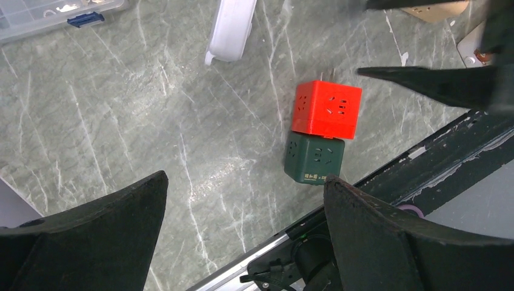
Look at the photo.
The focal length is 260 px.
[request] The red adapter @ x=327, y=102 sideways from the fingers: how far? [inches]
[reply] Right: 3.3 inches.
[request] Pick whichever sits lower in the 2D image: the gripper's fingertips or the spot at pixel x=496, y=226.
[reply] The spot at pixel x=496, y=226.
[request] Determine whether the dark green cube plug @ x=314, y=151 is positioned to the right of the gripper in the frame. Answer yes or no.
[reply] Yes.
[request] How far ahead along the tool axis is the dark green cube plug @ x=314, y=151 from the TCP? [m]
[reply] Around 0.106 metres.
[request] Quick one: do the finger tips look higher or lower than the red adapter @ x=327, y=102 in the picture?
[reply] Lower.
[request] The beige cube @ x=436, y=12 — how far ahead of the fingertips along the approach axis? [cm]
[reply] Around 23.7 centimetres.
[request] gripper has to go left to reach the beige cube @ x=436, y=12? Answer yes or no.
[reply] No.
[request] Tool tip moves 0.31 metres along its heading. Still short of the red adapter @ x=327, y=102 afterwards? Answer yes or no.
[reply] No.
